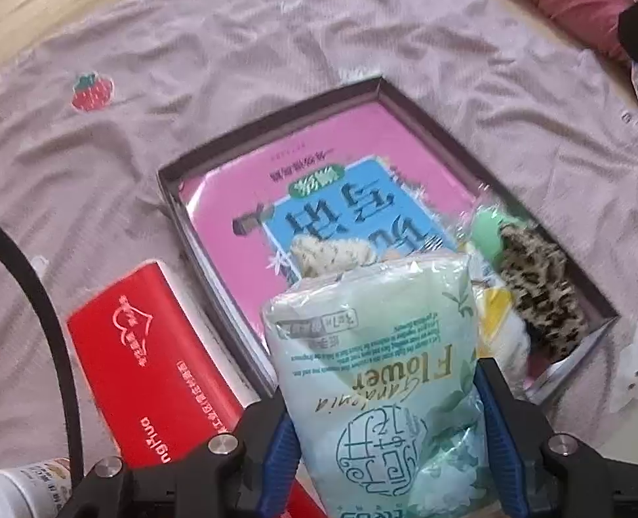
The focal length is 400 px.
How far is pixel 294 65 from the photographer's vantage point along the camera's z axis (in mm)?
405

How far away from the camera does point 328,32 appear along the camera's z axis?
1.357 ft

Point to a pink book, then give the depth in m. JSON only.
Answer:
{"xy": [328, 189], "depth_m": 0.322}

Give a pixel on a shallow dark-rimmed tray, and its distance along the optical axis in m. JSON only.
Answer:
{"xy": [400, 104], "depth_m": 0.349}

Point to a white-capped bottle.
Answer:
[7, 509]

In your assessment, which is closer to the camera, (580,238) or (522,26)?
(580,238)

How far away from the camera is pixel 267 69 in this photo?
402 mm

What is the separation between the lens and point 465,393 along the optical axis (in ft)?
0.313

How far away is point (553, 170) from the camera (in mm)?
320

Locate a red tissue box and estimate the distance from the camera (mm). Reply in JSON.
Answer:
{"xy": [170, 365], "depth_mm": 181}

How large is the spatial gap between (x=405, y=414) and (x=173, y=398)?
124mm

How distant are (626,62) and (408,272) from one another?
573mm

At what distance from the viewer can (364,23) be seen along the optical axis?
428mm

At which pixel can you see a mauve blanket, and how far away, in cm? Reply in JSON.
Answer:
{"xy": [202, 19], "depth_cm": 44.4}

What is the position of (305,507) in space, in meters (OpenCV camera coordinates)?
(-0.010, 0.106, 0.151)

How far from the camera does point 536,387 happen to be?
23.7cm

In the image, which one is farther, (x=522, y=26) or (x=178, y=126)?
(x=522, y=26)

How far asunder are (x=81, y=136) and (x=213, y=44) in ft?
0.605

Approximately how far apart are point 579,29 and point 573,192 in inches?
13.37

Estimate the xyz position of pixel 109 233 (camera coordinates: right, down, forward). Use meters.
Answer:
(-0.184, -0.021, 0.316)

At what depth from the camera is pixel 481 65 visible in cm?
39.1

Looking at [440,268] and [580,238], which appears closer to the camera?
[440,268]

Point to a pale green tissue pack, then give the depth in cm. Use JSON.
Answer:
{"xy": [383, 392], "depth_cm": 9.4}
